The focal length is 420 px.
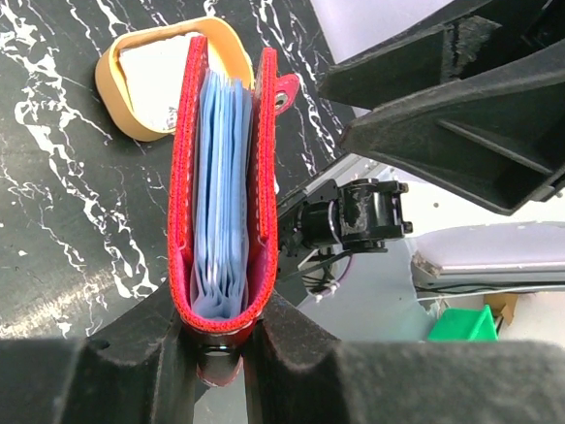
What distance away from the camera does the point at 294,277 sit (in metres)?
0.57

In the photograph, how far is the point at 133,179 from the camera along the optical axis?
1.356 ft

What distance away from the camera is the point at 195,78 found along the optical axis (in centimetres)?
9.5

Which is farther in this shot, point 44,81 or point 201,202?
point 44,81

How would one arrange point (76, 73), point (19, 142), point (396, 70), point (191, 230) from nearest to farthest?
point (191, 230)
point (396, 70)
point (19, 142)
point (76, 73)

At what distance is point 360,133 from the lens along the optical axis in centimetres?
16.8

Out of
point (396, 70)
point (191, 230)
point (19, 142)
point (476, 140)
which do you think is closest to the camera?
point (191, 230)

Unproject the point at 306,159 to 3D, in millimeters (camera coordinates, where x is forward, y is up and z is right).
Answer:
(640, 78, 34)

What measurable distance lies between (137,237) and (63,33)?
0.21 metres

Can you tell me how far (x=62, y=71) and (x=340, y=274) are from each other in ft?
1.52

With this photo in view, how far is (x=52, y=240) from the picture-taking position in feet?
1.13

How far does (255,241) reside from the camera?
0.09m

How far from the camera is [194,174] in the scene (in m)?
0.09

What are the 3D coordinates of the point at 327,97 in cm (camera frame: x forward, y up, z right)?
(20.0, 5.3, 2.0)

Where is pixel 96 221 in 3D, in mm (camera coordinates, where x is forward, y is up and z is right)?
(378, -9, -176)

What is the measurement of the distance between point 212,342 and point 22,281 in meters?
0.31

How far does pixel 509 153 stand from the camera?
0.571ft

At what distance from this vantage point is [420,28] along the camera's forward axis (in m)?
0.19

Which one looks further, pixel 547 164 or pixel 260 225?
pixel 547 164

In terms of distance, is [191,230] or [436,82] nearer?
[191,230]

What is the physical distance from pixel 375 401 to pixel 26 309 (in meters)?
0.37

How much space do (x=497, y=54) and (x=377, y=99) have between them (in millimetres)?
54

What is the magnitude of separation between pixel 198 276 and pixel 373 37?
727mm
